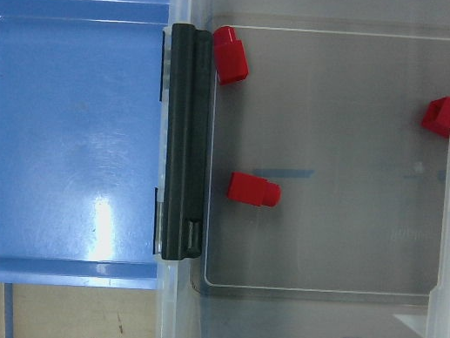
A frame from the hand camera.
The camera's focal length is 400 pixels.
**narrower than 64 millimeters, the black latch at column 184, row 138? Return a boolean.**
True

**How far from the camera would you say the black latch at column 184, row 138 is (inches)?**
About 12.3 inches from the camera.

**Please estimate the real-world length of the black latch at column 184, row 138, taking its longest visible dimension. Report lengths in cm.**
About 17.9 centimeters, I think.

